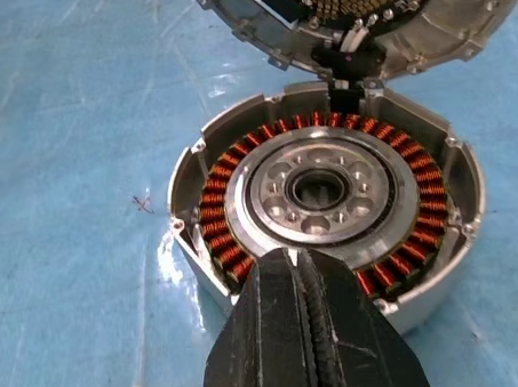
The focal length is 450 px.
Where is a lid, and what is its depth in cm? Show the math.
Pixel: (352, 14)
Edges: (217, 13), (508, 13)
Span in the image = 508 − 217 = 291 px
Physical span ≈ 8.5 cm
Depth = focal length × physical span / span in the image = 450 × 8.5 / 291 = 13.1 cm
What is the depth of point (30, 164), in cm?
22.1
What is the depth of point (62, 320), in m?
0.168
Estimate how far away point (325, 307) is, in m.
0.073
